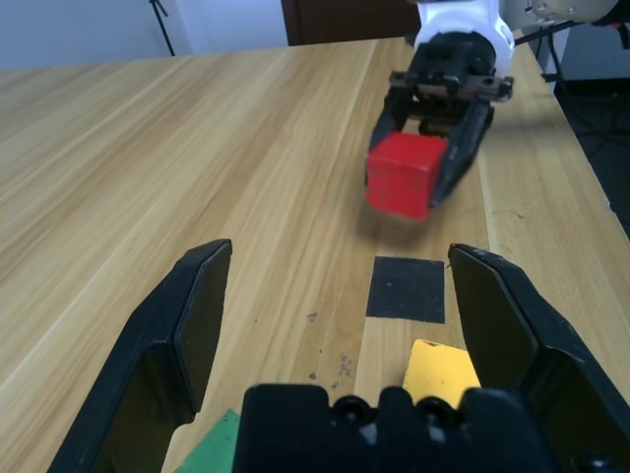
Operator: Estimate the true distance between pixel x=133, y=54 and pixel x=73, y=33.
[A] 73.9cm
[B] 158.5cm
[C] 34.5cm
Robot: C
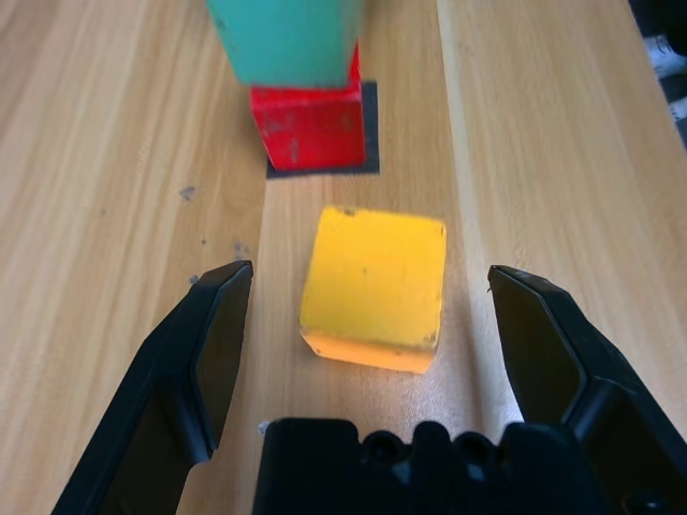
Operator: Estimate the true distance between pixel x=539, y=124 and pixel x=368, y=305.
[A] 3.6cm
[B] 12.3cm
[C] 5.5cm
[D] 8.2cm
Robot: B
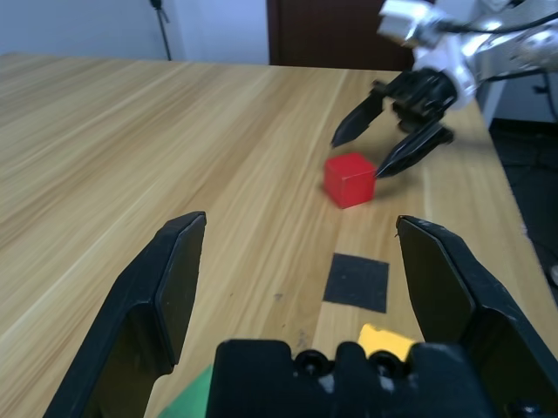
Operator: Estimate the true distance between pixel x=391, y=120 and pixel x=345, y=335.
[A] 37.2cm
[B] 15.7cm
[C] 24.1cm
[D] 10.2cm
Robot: A
